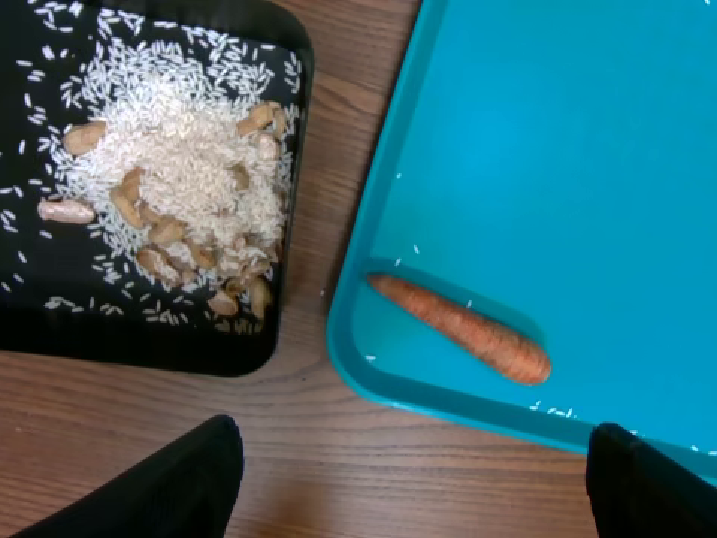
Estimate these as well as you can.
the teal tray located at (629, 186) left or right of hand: Right.
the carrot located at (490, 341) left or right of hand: Right.
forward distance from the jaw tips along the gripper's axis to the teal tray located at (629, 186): 22 centimetres.
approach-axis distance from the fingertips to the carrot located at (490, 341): 17 centimetres.
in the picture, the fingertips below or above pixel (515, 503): Above.
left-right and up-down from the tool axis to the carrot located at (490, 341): 4 centimetres to the right, then 9 centimetres down.
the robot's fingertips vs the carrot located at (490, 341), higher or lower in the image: Lower.
